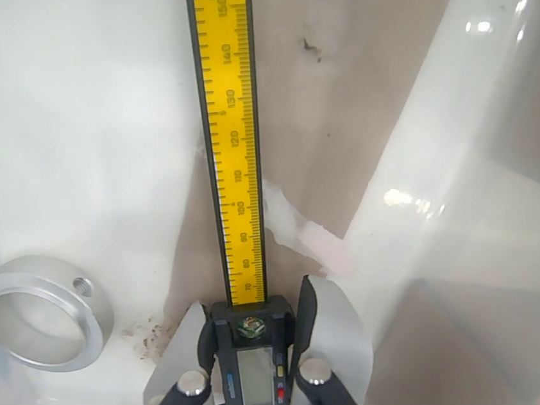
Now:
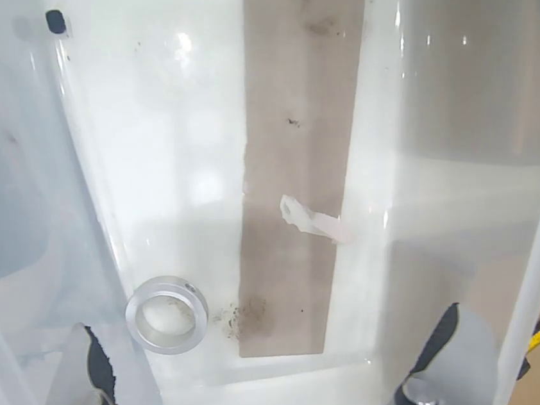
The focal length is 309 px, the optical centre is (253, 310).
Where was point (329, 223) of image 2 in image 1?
[324, 240]
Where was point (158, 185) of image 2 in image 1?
[39, 100]
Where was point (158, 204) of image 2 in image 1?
[36, 135]
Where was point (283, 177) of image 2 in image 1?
[271, 144]
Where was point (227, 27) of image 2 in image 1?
out of view
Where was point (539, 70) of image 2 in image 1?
out of view
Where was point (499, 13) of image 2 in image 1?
out of view
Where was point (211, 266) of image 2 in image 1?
[125, 260]
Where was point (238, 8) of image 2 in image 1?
out of view
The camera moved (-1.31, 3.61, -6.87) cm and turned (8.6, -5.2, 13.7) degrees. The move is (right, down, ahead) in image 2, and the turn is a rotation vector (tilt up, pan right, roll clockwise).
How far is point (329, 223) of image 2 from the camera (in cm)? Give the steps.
Same point in image 1: (324, 240)
Lens distortion: small
Without the rotation = (324, 240) rotated by (-8.6, 5.2, -13.7) degrees = (338, 268)
Disparity in y = 268 - 223 = 45 px
Pixels from centre = 268 - 310 = -42 px
Depth = (focal length * move down - pixels from centre * move ahead) / disparity = (309 * 3.61 - (-42) * (-6.87)) / 45 = (1115.49 - 288.54) / 45 = 826.95 / 45 = 18.4 cm
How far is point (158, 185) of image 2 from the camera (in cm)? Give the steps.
Same point in image 1: (39, 100)
Lens distortion: too large to triangulate
Estimated depth ~ 16.5 cm
